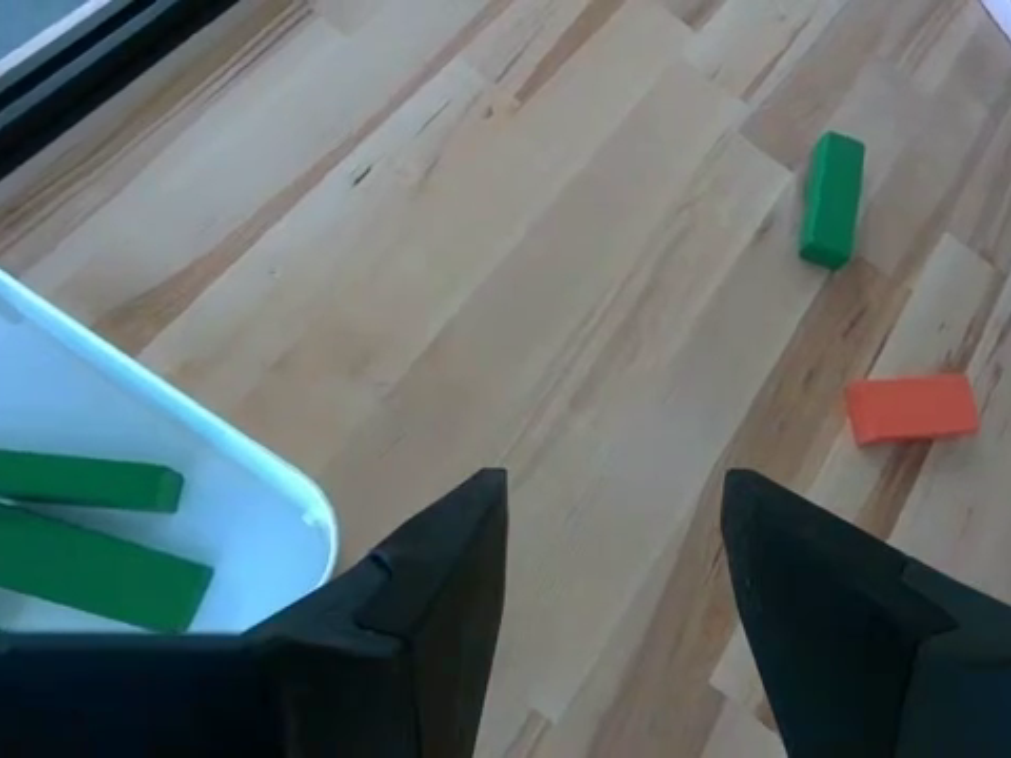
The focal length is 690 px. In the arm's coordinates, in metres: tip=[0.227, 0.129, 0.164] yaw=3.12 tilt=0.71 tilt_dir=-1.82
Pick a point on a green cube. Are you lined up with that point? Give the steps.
Green cube: pixel (839, 154)
Spot straight below the gripper: (505, 580)
Offset right in the picture: about 0.173 m
Offset up in the picture: about 0.223 m
Picture right, in the arm's axes = (cos(yaw), sin(yaw)) = (cos(3.12), sin(3.12)) = (-1.000, 0.022)
Picture up, in the arm's axes = (-sin(yaw), cos(yaw)) = (-0.022, -1.000)
Move = offset right * picture right + offset up * picture up = 0.173 * (-1.000, 0.022) + 0.223 * (-0.022, -1.000) = (-0.178, -0.219) m
Goal = tip + move = (0.227, 0.129) + (-0.178, -0.219) = (0.049, -0.090) m
Distance to move = sqrt((-0.178)^2 + (-0.219)^2) = 0.282 m
Lined up (within 0.02 m)? 0.282 >= 0.02, so no
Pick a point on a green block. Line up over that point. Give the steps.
Green block: pixel (28, 554)
Spot straight below the gripper: (505, 580)
Offset right in the picture: about -0.168 m
Offset up in the picture: about 0.004 m
Picture right, in the arm's axes = (cos(yaw), sin(yaw)) = (cos(3.12), sin(3.12)) = (-1.000, 0.022)
Picture up, in the arm's axes = (-sin(yaw), cos(yaw)) = (-0.022, -1.000)
Move = offset right * picture right + offset up * picture up = -0.168 * (-1.000, 0.022) + 0.004 * (-0.022, -1.000) = (0.168, -0.008) m
Goal = tip + move = (0.227, 0.129) + (0.168, -0.008) = (0.395, 0.121) m
Distance to move = sqrt(0.168^2 + (-0.008)^2) = 0.168 m
Lined up to begin with (within 0.02 m)? 0.168 >= 0.02, so no
